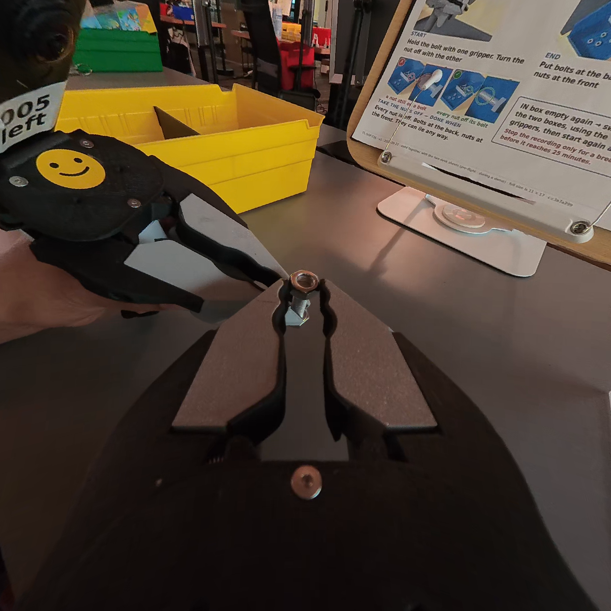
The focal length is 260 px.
what is the distance from camera to point <325, 98> minus the distance to the dark table located at <430, 314>
(in centimeters) Leave out the unit.
329
The white stand located at <463, 228> — depth? (in centimeters) Leave out the unit.
37
Please report the distance between the lens and the yellow divided bin located at <231, 158>. (in centimeters) Leave out the unit.
29
How far off is the white stand located at <463, 228> from the nut located at <303, 281>? (in centimeters) Leave out the unit.
33
